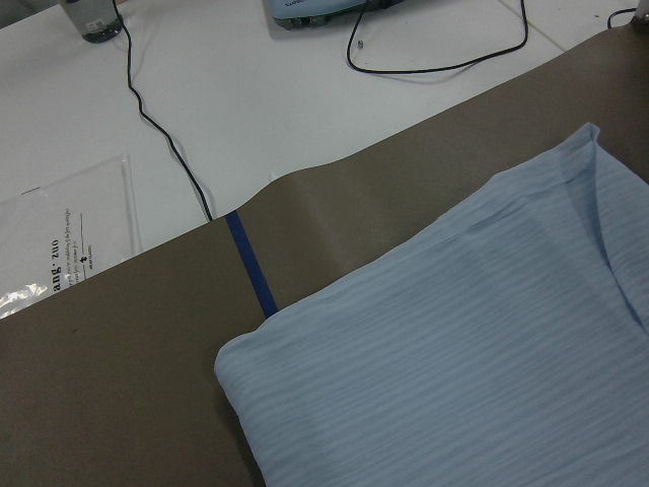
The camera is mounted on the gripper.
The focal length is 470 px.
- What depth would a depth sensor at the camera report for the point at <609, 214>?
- roughly 30.0 cm
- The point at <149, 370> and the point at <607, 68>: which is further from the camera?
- the point at <607, 68>
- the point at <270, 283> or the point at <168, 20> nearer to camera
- the point at <270, 283>
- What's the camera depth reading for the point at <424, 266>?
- roughly 30.9 cm
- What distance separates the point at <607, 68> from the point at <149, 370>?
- roughly 40.9 cm
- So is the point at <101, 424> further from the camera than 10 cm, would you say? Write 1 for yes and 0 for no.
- 1
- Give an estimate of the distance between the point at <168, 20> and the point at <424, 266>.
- roughly 61.9 cm
